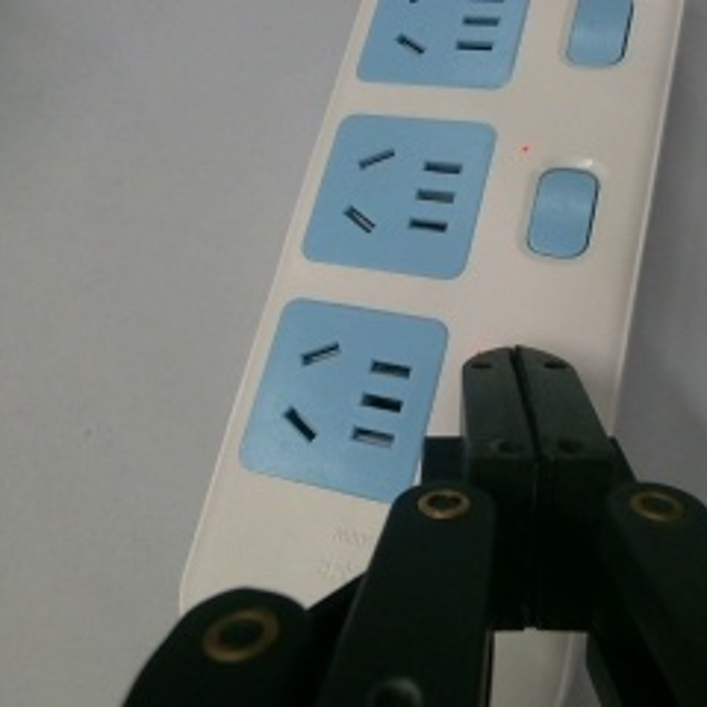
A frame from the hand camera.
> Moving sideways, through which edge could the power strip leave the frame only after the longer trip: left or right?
left
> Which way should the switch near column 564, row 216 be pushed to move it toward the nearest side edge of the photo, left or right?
right
